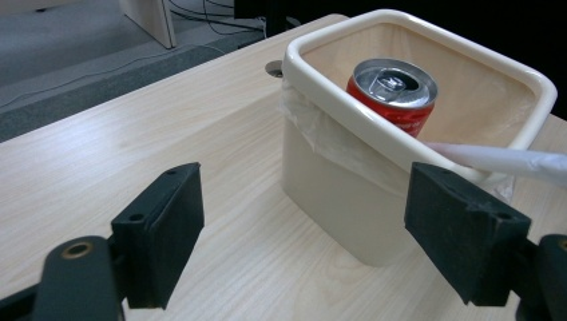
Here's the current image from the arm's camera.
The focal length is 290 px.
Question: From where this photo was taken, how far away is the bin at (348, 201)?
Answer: 0.226 meters

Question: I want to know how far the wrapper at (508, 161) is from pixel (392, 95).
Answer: 0.072 meters

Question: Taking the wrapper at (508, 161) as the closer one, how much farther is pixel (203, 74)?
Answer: 0.303 meters

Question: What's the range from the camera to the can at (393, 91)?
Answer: 0.180 meters

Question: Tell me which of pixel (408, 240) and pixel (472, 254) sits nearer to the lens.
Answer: Pixel (472, 254)

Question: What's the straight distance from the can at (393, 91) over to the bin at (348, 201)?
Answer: 0.089 meters

